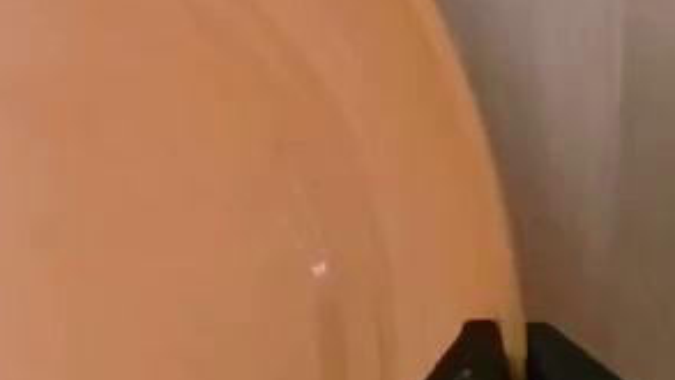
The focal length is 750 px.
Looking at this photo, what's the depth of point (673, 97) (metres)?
0.119 metres

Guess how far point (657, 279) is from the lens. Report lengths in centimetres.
11.9 centimetres

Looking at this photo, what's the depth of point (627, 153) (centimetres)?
12.1 centimetres

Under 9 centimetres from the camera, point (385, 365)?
no

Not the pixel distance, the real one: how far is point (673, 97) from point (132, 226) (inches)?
4.0 inches

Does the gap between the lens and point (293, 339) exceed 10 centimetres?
yes

